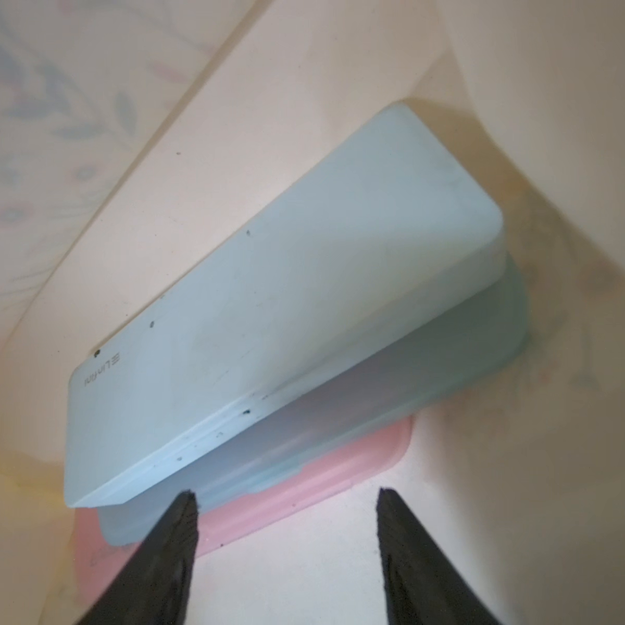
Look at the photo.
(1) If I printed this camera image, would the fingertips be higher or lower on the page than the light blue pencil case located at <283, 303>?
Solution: lower
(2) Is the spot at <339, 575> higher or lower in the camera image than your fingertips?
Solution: lower
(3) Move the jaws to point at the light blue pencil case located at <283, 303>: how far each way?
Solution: 3 millimeters left / 31 millimeters up
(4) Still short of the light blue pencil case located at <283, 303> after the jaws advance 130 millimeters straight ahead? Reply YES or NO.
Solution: NO
